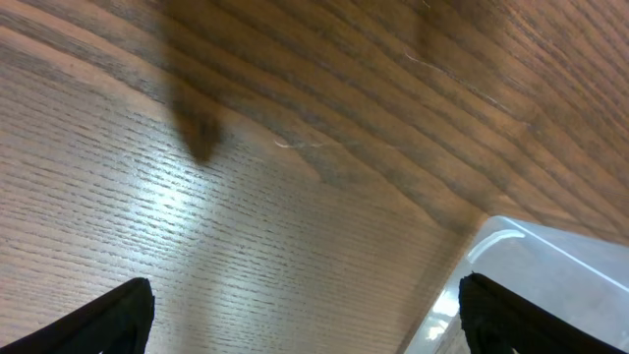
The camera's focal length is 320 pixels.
Prompt: The container seen at column 551, row 270 right of the gripper?
Response: yes

Prompt: how far away is the container seen at column 551, row 270 from the camera in this shot
I need it in cm.
Response: 22.2 cm

